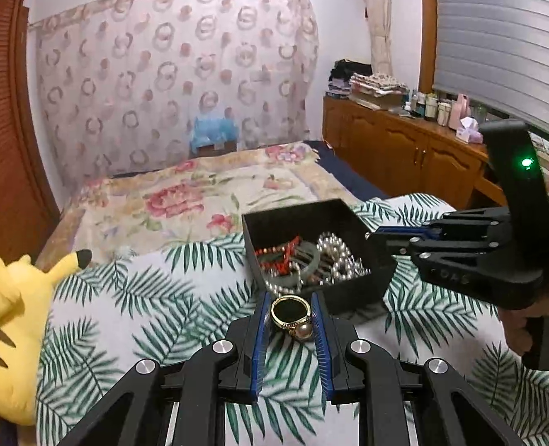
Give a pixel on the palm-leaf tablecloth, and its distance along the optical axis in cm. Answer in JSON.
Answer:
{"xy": [134, 326], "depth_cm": 23.0}

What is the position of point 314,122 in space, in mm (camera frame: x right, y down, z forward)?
(357, -925, 2184)

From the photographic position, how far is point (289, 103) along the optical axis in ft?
6.496

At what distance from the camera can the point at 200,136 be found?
1.862 meters

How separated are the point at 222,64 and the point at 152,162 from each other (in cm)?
95.0

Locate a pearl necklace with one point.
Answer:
(342, 262)

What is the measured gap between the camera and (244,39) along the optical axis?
1594 millimetres

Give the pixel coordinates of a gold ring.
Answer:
[290,312]

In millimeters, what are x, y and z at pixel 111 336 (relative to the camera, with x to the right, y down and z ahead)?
(-180, 120, 216)

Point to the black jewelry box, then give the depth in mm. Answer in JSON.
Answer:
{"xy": [358, 291], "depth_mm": 225}

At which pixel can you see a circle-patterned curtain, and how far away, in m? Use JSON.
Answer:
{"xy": [176, 86], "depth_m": 1.638}

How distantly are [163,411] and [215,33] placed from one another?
2.125 meters

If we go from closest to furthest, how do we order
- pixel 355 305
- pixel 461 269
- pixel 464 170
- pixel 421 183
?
pixel 461 269 → pixel 355 305 → pixel 464 170 → pixel 421 183

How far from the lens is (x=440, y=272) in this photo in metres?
0.137

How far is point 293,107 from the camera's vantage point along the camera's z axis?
6.575 ft

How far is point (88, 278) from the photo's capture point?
0.924ft

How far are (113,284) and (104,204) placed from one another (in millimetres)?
950

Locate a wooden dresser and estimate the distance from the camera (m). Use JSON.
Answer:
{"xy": [408, 156], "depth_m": 1.371}

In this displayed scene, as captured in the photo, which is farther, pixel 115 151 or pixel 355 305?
pixel 115 151

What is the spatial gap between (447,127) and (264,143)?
143.7 cm

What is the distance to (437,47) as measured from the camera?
1247 mm

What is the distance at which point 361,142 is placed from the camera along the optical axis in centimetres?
177.8

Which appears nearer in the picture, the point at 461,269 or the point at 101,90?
the point at 461,269
